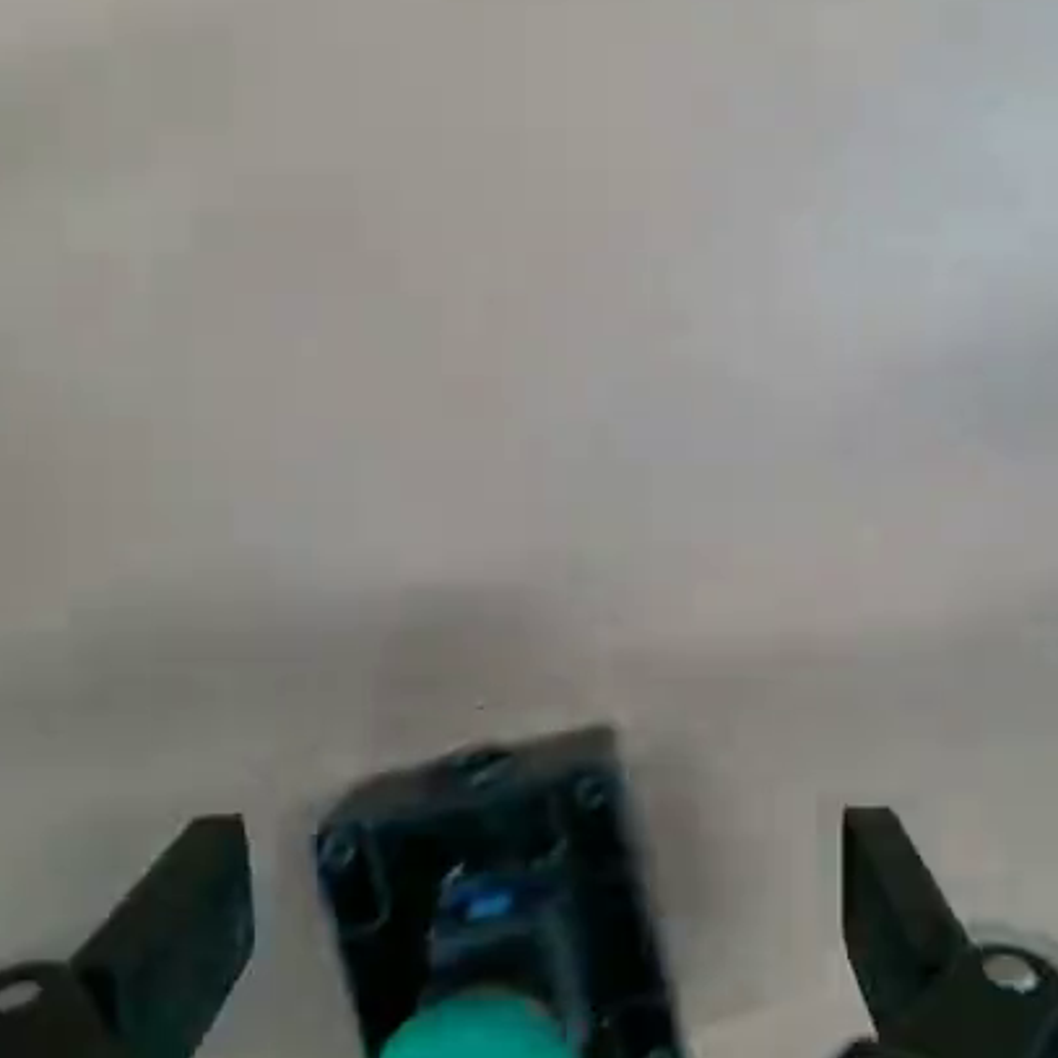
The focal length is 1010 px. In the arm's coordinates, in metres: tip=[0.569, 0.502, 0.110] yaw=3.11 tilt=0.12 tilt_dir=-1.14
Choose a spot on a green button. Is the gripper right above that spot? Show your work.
Green button: at (474, 1035)
Where the gripper would land: (600, 677)
Gap right in the picture ~ -0.020 m
Gap up in the picture ~ -0.055 m
Picture right, in the arm's axes = (cos(yaw), sin(yaw)) = (cos(3.11), sin(3.11)) = (-1.000, 0.032)
Picture up, in the arm's axes = (-sin(yaw), cos(yaw)) = (-0.032, -1.000)
Move = gap right * picture right + gap up * picture up = -0.020 * (-1.000, 0.032) + (-0.055) * (-0.032, -1.000) = (0.022, 0.054) m
Target = tip + move = (0.569, 0.502) + (0.022, 0.054) = (0.591, 0.556) m
Distance to move = sqrt(0.022**2 + 0.054**2) = 0.058 m
Lined up (within 0.02 m)? 0.058 >= 0.02, so no
